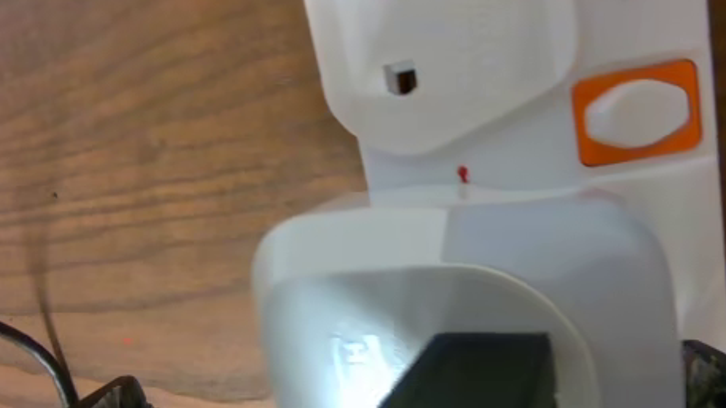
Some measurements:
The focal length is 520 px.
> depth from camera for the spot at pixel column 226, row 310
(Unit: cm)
16.4 centimeters
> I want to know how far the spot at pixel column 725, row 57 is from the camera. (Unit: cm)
9.8 centimeters
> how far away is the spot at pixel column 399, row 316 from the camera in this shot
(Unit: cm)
7.4 centimeters
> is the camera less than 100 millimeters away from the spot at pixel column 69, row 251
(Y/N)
N
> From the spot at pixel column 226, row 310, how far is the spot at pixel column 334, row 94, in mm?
92 millimeters
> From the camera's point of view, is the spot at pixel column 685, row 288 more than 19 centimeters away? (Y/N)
N
